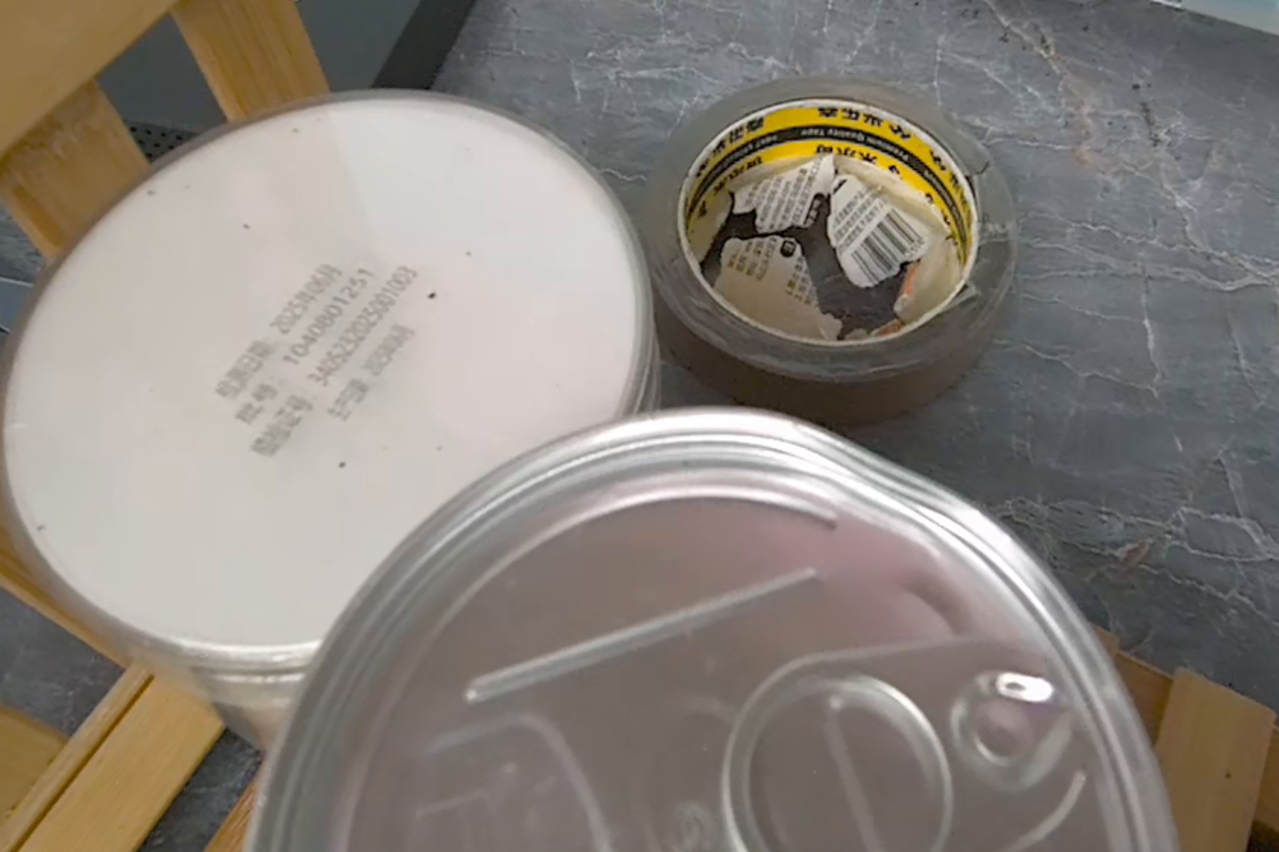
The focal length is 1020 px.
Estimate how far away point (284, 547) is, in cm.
12.4
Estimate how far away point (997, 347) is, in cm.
28.1
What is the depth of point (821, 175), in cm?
29.5
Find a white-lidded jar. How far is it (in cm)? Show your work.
Position in the image: (318, 377)
Endpoints: (59, 596), (557, 141)
Size in the image = √((557 − 59)² + (596 − 141)²) = 675 px
Physical size ≈ 8.6 cm
Depth = focal length × physical size / size in the image = 1020 × 8.6 / 675 = 13.0 cm
